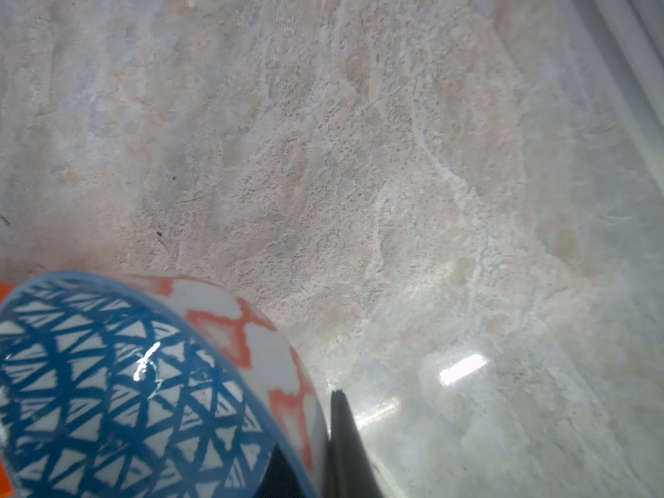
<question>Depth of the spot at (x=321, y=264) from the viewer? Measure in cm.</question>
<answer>around 15.7 cm</answer>
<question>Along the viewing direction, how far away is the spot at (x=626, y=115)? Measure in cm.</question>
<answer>around 13.3 cm</answer>
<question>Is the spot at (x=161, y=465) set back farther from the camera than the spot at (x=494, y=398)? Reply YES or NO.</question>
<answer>NO</answer>
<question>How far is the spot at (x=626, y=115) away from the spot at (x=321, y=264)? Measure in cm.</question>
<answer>around 15.5 cm</answer>
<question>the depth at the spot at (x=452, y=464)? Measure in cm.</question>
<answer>around 16.9 cm</answer>
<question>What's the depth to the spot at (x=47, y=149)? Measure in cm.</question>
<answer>around 16.1 cm</answer>
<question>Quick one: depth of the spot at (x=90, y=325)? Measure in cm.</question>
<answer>around 9.7 cm</answer>
